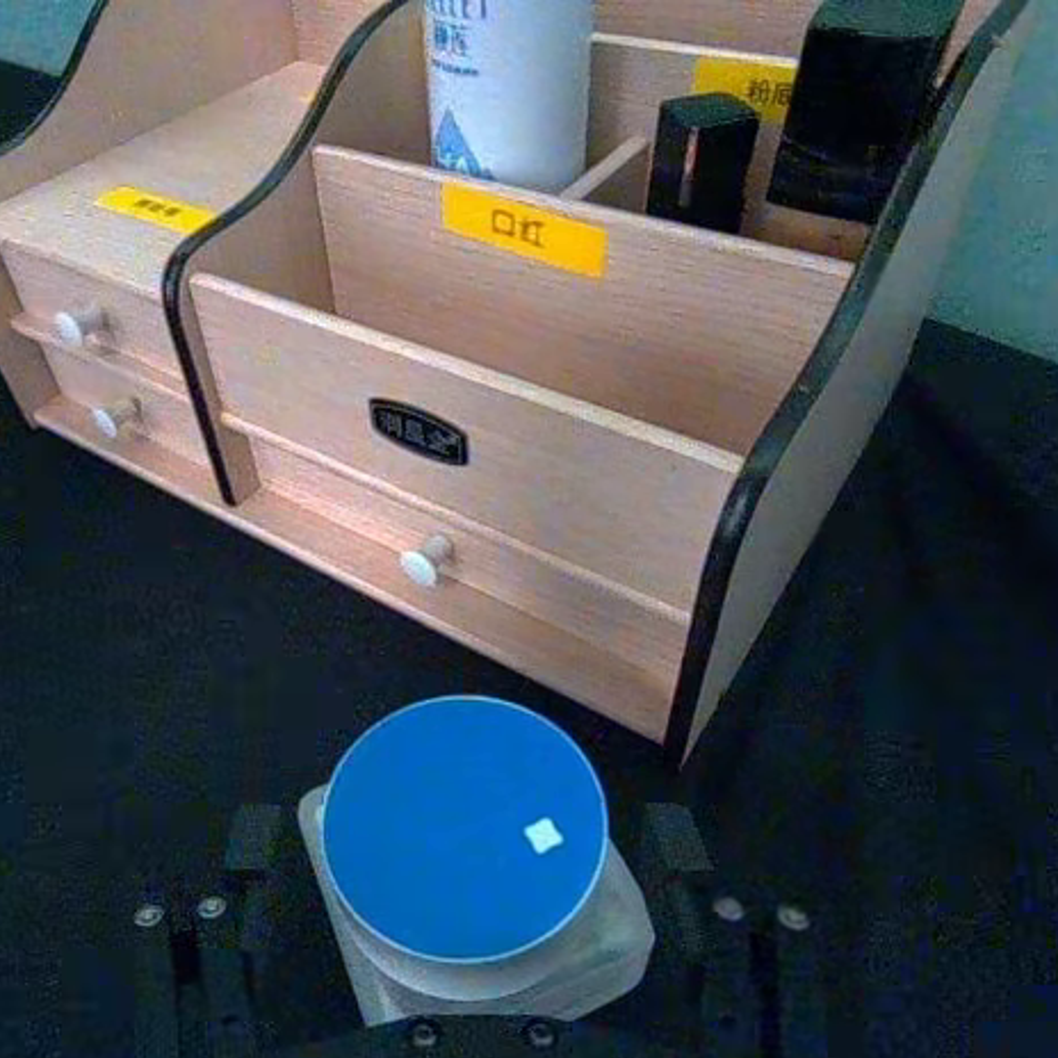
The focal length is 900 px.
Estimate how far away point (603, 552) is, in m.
0.22
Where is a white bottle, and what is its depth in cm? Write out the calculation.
Location: (505, 58)
Edges: (432, 95), (587, 95)
Size in the image = 587 − 432 = 155 px
Real size ≈ 4.2 cm
Distance from the camera = focal length × real size / size in the image = 900 × 4.2 / 155 = 24.4 cm
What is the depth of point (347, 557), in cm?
28.3
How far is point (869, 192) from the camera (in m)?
0.20
